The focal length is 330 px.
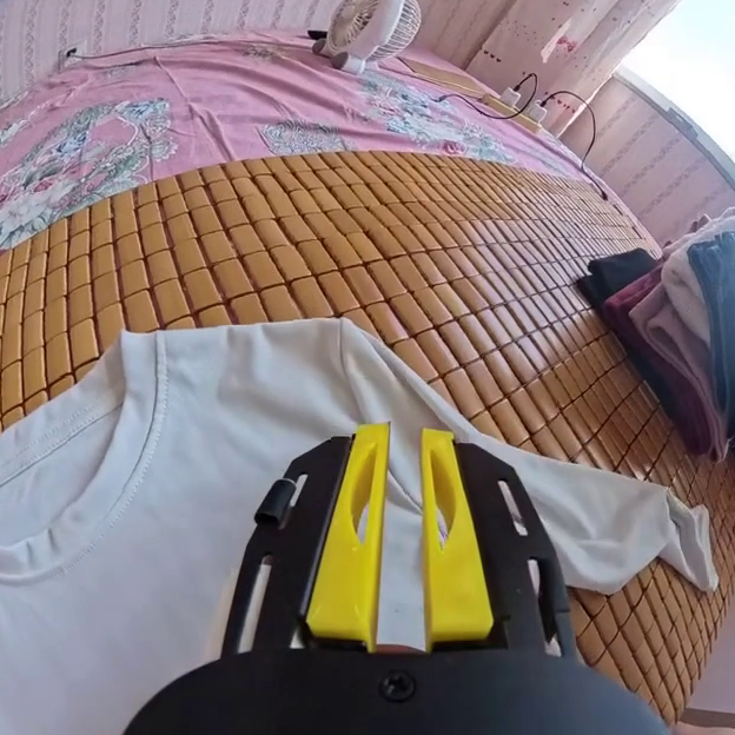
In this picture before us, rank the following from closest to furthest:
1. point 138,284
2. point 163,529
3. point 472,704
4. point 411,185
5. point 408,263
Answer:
point 472,704
point 163,529
point 138,284
point 408,263
point 411,185

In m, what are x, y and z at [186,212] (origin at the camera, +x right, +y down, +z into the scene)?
(-0.160, -0.140, 0.259)

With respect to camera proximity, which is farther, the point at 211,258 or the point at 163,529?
the point at 211,258

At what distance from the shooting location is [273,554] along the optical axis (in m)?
0.069

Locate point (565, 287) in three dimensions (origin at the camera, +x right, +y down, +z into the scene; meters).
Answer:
(0.237, -0.106, 0.357)

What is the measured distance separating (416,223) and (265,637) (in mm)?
347

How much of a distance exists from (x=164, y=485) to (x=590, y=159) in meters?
1.730

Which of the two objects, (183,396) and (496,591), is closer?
(496,591)

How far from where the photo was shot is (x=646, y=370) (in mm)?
318

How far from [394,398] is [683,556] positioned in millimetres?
355

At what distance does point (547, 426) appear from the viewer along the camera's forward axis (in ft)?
0.801

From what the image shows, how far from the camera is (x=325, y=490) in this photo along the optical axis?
8.7cm

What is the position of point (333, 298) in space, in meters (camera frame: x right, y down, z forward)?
(-0.025, -0.051, 0.248)

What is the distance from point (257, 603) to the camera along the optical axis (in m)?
0.059

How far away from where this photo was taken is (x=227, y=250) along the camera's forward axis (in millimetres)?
246

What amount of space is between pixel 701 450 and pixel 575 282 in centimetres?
27.9

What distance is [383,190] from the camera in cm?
34.2

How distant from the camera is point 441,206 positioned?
1.171 feet

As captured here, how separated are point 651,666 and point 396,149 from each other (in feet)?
2.198

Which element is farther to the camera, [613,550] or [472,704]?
[613,550]

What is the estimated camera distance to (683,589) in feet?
0.640

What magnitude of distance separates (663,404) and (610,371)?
107mm

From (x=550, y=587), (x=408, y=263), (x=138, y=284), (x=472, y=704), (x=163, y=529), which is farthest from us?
(x=408, y=263)
